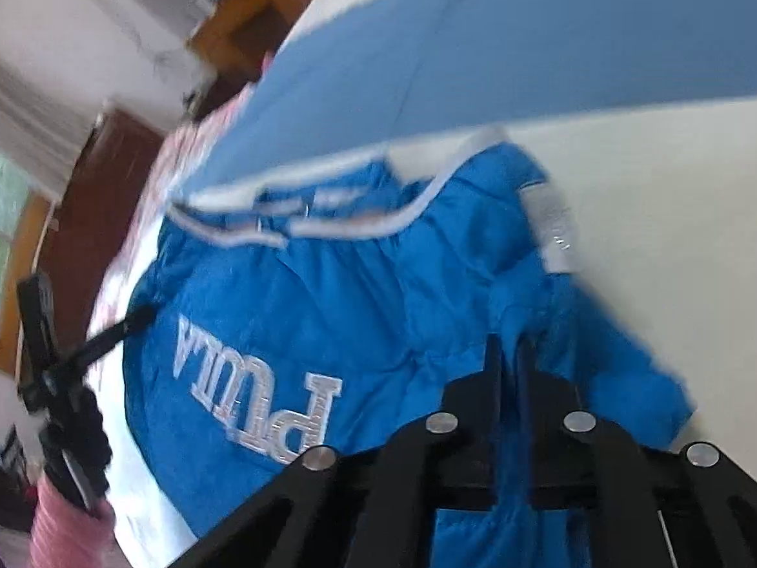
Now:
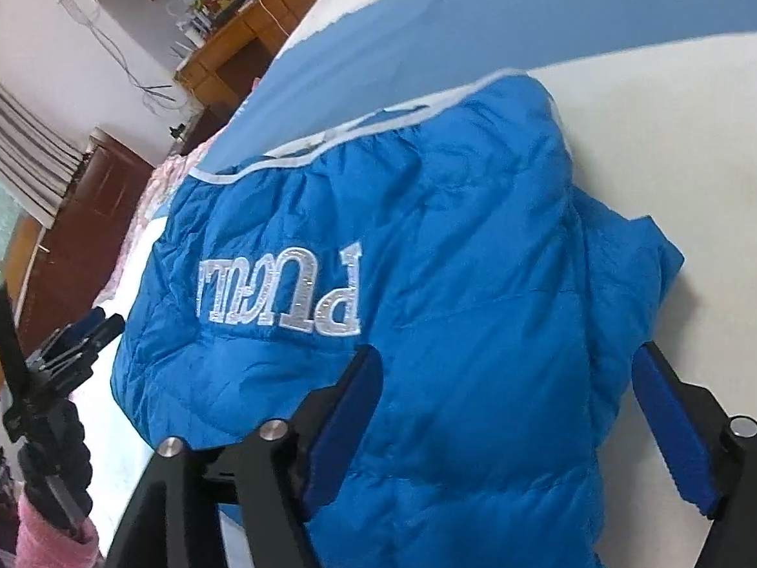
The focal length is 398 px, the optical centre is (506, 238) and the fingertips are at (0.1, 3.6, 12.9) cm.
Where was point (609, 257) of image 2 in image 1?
[615, 408]
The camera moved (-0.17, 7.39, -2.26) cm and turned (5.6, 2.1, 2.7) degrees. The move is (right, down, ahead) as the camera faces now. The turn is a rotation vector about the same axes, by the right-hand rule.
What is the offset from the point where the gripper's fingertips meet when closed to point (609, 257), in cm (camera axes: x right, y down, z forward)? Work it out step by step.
In image 1: (615, 408)
Lens distortion: too large to triangulate
Estimated depth ≈ 15.9 cm
Right of the camera = (x - centre x) * depth / focal length = (609 - 506) * 15.9 / 398 = 4.1 cm
Down from the camera = (y - centre y) * depth / focal length = (257 - 238) * 15.9 / 398 = 0.8 cm
Offset = (right, down, depth) - fingertips = (4.1, 0.8, 15.9) - (0.1, 3.6, 12.9) = (4.0, -2.8, 3.0) cm
If I closed now, would that point be between the fingertips? no
